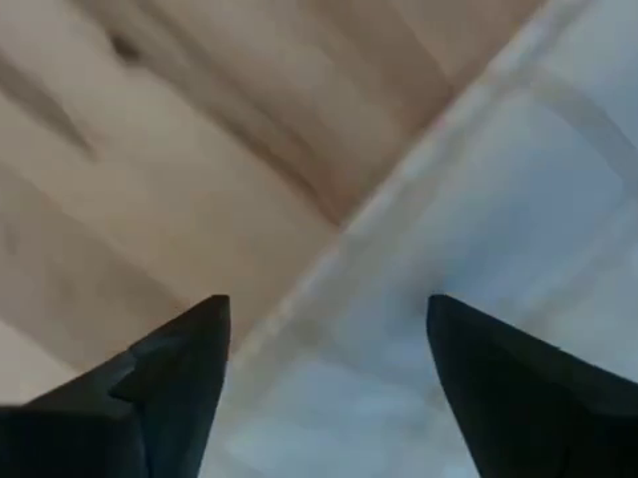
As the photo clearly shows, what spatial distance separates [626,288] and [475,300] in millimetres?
44

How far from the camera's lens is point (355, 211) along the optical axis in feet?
0.47

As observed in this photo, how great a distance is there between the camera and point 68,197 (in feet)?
0.43

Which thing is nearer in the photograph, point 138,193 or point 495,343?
point 495,343

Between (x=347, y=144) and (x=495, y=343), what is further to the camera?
(x=347, y=144)

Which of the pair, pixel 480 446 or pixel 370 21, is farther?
pixel 370 21

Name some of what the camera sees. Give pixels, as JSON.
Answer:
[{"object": "pale folded towel", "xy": [562, 173]}]

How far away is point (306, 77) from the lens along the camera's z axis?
0.13 m

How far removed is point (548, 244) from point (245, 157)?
9.4 centimetres

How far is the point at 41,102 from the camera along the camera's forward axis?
0.411 feet

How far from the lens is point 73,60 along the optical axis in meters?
0.12

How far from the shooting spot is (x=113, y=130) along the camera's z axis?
0.13 meters

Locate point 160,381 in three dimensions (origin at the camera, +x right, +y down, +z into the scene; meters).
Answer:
(-0.023, 0.020, 0.060)

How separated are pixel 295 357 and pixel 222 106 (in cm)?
8.3

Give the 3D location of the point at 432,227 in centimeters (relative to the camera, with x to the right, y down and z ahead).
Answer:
(3.4, -0.3, 13.1)

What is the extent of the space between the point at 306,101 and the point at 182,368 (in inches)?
3.66

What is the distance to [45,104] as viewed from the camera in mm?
125

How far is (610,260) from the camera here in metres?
0.13
